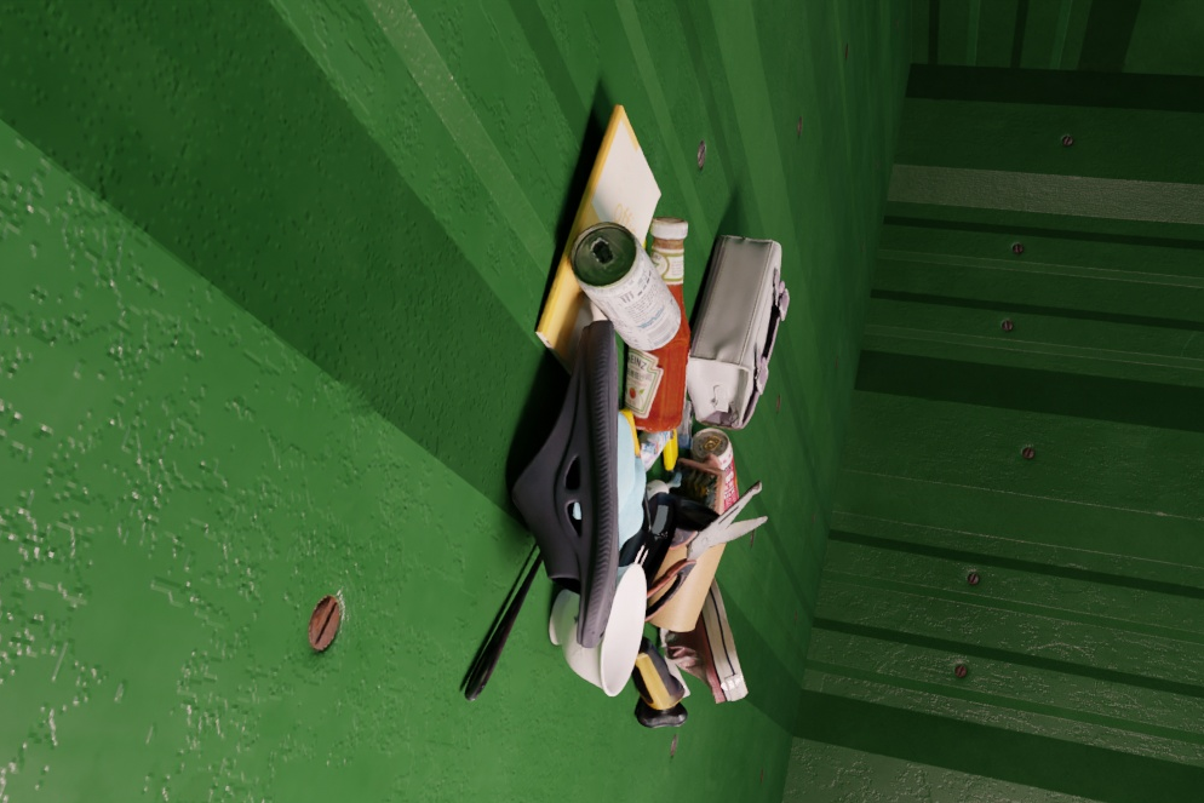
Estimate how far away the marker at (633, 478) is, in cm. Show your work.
Edge pixels: (625, 413), (624, 544)
Real size across the view ≈ 12.8 cm
Size in pixels = √((625 - 624)² + (544 - 413)²) = 131 px
Focal length ≈ 1110 px
Distance = focal length · real size / size in pixels = 1110 · 12.8 / 131 = 108.5 cm
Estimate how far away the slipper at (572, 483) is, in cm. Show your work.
Edge pixels: (586, 326), (590, 647)
Real size across the view ≈ 25.3 cm
Size in pixels = √((590 - 586)² + (647 - 326)²) = 321 px
Distance = focal length · real size / size in pixels = 1110 · 25.3 / 321 = 87.5 cm
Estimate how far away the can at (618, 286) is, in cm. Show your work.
Edge pixels: (584, 230), (666, 345)
Real size across the view ≈ 11.6 cm
Size in pixels = √((666 - 584)² + (345 - 230)²) = 141 px
Distance = focal length · real size / size in pixels = 1110 · 11.6 / 141 = 91.3 cm
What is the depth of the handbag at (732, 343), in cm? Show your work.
Edge pixels: (761, 239), (706, 426)
Real size across the view ≈ 23.9 cm
Size in pixels = √((761 - 706)² + (426 - 239)²) = 195 px
Distance = focal length · real size / size in pixels = 1110 · 23.9 / 195 = 136.0 cm
